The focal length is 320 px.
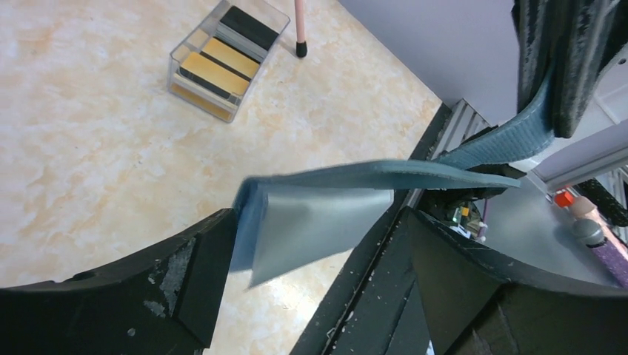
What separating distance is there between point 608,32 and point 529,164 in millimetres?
372

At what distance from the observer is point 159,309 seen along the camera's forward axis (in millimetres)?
80

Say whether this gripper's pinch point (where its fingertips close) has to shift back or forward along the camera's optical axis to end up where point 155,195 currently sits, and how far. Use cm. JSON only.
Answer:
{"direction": "forward", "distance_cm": 20.2}

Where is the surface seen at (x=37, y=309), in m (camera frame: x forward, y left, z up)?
(0.047, 0.042, -0.020)

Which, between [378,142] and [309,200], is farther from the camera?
[378,142]

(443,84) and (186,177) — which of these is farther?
(443,84)

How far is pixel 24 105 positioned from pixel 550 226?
0.90m

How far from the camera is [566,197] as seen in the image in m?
0.74

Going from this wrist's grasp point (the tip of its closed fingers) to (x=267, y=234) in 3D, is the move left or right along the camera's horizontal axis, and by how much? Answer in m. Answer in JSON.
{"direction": "left", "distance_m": 0.024}

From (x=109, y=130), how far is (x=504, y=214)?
67.6 centimetres

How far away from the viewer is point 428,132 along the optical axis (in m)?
0.65

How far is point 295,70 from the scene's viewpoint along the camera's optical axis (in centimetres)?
54.6

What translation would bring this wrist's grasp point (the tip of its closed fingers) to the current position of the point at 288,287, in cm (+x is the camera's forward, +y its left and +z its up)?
(22.6, 3.6, -11.0)

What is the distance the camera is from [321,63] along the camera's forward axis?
0.59m

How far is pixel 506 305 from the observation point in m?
0.07

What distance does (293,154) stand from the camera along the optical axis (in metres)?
0.46

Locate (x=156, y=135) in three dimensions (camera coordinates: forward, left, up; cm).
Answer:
(38.2, 19.5, 5.0)

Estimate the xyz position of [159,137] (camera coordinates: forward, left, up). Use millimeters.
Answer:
(383, 192, 48)

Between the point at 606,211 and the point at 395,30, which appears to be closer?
the point at 395,30

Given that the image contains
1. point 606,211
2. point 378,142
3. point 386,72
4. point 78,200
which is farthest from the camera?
point 606,211

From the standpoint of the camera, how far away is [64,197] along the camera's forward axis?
12.25 inches

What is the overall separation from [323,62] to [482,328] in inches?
22.50

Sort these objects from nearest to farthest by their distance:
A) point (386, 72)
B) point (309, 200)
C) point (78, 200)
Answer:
point (309, 200) → point (78, 200) → point (386, 72)

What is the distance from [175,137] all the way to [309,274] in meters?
0.24

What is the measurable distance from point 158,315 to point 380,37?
2.574 feet

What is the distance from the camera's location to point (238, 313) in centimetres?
33.8

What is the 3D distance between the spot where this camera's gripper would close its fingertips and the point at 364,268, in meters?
0.31
